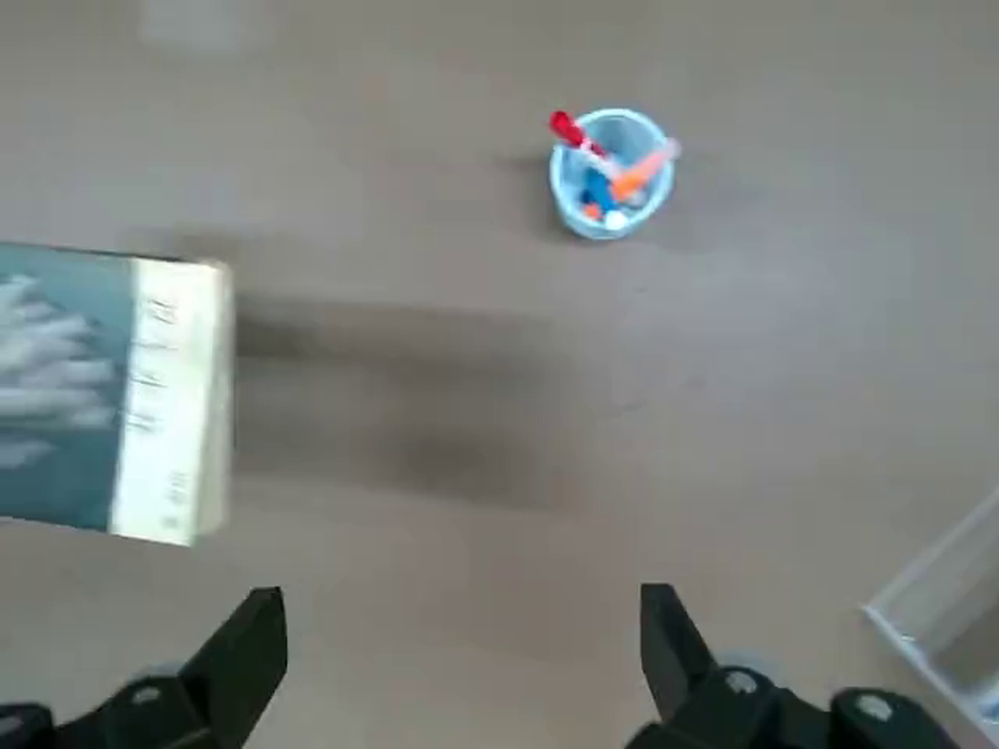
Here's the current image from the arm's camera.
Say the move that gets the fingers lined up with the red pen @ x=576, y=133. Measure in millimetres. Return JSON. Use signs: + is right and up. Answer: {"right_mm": 63, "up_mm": 199}
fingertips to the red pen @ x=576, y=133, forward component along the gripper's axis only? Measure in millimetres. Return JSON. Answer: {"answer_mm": 313}
